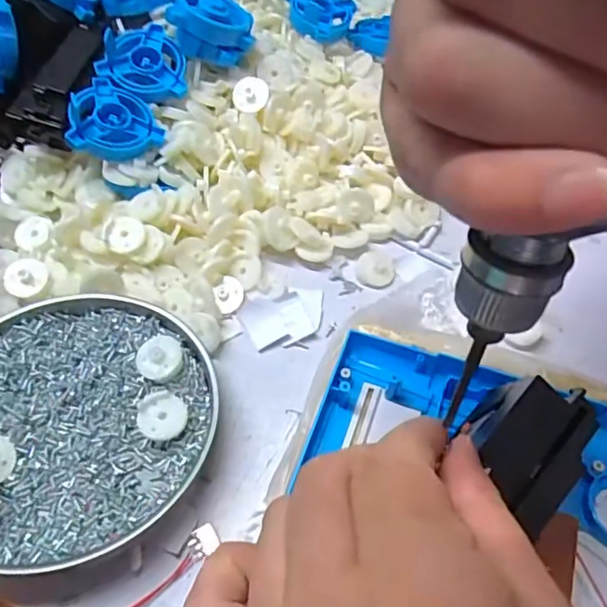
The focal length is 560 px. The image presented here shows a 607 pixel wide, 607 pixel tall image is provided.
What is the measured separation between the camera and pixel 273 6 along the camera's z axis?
42.3 centimetres

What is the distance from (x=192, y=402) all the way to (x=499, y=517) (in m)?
0.17

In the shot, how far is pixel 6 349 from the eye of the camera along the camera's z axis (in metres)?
0.28

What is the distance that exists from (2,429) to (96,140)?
167mm

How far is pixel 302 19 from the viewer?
41.8 centimetres

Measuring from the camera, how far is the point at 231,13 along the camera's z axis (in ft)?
1.18

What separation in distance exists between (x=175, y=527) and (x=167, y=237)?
15.8 cm

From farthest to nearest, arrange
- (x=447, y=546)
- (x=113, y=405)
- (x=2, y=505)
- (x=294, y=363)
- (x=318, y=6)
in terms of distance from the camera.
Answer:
(x=318, y=6) > (x=294, y=363) > (x=113, y=405) > (x=2, y=505) > (x=447, y=546)

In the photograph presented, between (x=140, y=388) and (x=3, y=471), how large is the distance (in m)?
0.07

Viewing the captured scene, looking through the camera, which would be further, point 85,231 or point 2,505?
point 85,231

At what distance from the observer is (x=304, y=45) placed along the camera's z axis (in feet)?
1.38

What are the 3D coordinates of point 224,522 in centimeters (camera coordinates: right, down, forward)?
(-3.6, 10.0, 25.7)

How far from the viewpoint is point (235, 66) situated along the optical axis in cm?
37.1

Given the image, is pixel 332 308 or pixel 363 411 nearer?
pixel 363 411

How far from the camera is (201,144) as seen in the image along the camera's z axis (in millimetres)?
344

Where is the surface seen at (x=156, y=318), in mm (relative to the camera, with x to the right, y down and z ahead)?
(-77, 8, 296)

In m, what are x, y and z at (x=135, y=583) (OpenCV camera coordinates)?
(-0.073, 0.121, 0.244)

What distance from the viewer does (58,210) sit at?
0.35 m

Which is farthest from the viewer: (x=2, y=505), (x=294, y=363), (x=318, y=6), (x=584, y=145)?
(x=318, y=6)

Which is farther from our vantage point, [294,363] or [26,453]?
[294,363]

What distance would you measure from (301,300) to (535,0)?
0.25 meters

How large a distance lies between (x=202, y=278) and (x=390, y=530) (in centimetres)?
21.1

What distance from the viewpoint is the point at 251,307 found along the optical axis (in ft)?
1.04
